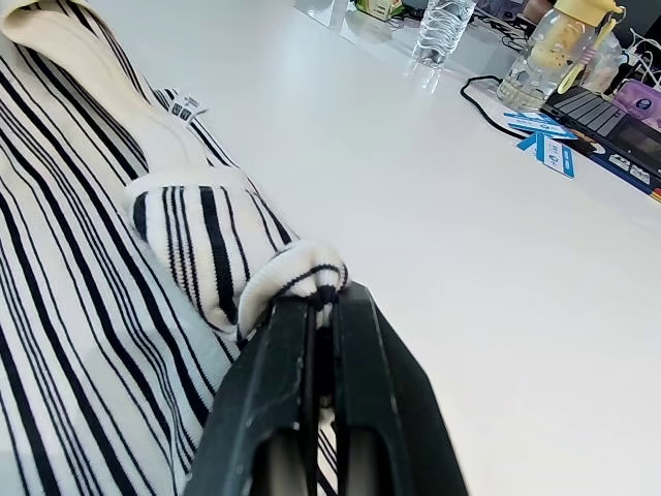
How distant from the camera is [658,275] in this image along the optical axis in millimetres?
325

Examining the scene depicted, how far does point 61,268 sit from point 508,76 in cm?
66.3

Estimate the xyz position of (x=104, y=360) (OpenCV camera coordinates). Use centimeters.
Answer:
(-9.7, 4.1, 13.6)

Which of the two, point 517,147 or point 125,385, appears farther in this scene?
point 517,147

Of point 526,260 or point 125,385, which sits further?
point 526,260

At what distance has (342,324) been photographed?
6.8 cm

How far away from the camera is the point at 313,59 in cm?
44.1

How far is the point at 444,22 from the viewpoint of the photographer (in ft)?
1.700

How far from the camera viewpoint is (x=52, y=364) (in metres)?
0.132

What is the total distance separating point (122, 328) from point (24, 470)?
0.193 feet

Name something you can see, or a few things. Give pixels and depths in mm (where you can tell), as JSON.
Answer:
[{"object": "white hem", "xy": [301, 280], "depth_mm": 77}, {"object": "clear water bottle", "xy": [443, 25]}]

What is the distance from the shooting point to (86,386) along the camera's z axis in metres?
0.129

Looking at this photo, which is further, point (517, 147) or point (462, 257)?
point (517, 147)

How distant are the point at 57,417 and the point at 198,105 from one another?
26.6 cm

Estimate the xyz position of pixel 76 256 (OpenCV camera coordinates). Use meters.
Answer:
(-0.128, -0.005, 0.159)

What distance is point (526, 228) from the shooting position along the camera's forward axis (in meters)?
0.311

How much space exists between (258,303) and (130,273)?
11.4cm

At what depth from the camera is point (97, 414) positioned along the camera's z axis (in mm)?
125
